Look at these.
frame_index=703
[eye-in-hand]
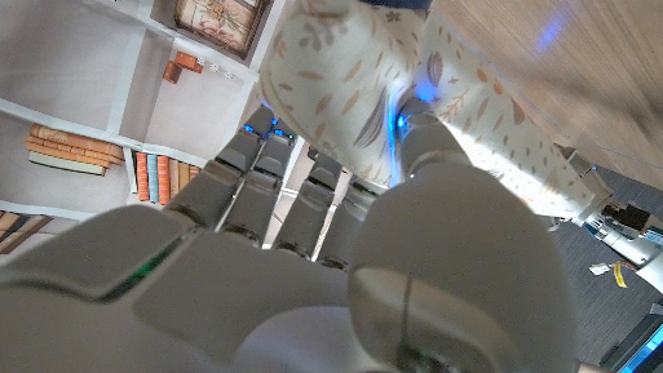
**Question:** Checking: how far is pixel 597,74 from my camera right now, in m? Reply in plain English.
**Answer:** The camera is 0.33 metres from pixel 597,74.

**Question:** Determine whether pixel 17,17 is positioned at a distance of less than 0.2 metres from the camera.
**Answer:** No.

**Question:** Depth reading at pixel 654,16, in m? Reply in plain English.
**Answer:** That's 0.21 metres.

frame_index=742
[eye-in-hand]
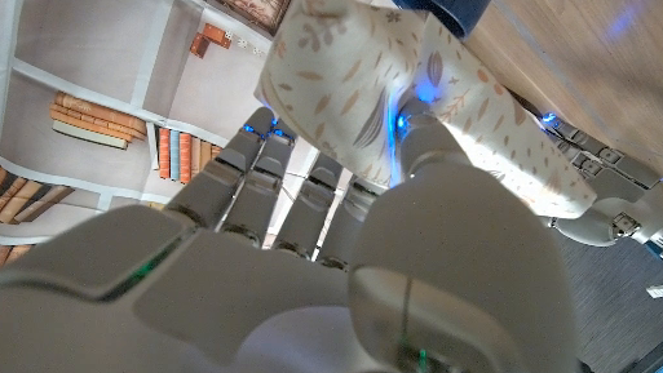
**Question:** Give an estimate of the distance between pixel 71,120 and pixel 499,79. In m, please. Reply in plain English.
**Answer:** About 0.89 metres, straight-line.

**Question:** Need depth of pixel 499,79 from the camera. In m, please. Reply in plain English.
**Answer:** It's 0.70 metres away.

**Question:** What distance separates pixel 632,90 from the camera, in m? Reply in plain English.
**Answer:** About 0.38 metres from the camera.

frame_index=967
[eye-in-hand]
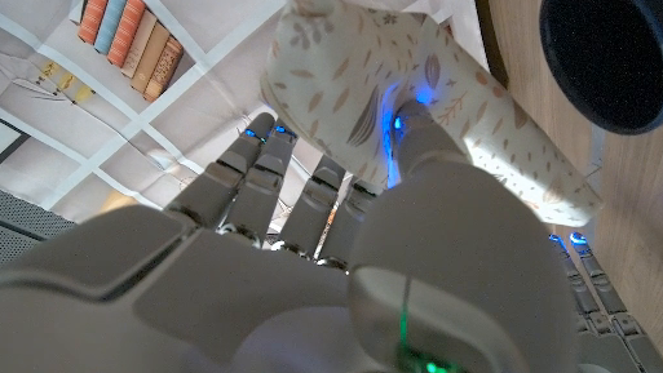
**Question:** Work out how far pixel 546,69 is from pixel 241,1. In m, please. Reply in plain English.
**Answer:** It comes to 0.43 metres.

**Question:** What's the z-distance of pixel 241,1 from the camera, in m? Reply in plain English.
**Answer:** Pixel 241,1 sits about 0.40 metres away.

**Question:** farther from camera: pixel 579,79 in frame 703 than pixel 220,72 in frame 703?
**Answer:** No.

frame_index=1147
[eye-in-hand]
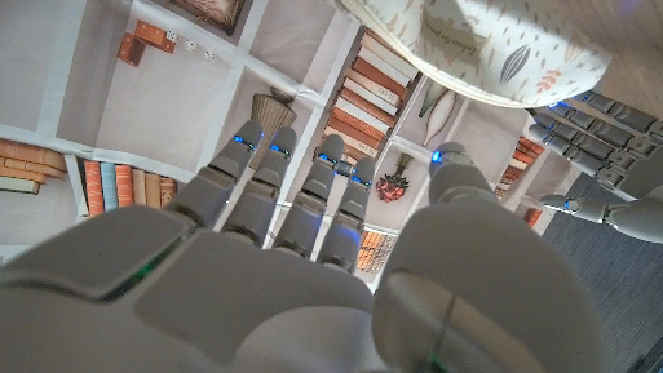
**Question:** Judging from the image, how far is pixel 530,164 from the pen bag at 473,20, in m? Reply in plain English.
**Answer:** Straight line: 0.78 metres.

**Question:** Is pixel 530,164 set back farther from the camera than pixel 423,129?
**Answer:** Yes.

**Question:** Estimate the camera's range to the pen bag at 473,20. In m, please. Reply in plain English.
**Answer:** Roughly 0.16 metres.

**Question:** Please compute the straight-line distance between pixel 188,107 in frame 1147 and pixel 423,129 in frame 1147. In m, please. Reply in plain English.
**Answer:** I'd say 0.46 metres.

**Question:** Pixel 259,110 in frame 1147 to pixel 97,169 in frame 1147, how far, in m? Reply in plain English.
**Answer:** Estimated: 0.24 metres.

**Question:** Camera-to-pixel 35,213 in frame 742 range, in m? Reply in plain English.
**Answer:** It's 0.53 metres away.

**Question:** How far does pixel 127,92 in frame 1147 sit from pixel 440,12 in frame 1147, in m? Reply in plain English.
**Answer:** I get 0.42 metres.

